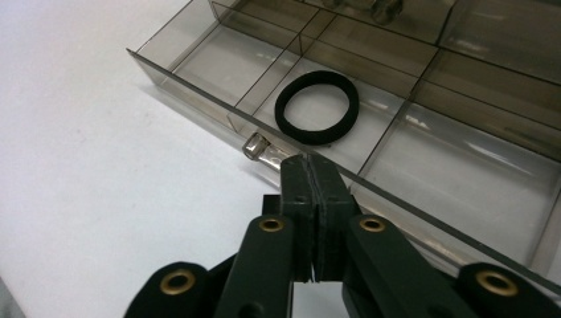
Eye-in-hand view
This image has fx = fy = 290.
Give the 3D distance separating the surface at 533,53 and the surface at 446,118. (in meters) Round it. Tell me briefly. Somewhere around 0.05 m.
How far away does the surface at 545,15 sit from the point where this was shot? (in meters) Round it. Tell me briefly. Somewhere near 0.09 m.
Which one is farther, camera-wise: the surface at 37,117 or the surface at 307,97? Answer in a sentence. The more distant is the surface at 37,117.
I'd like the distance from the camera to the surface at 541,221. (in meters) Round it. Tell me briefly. 0.12 m.
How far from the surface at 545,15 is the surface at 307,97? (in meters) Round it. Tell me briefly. Around 0.10 m, point to point.
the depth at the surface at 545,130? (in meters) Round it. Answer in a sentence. That's 0.13 m.
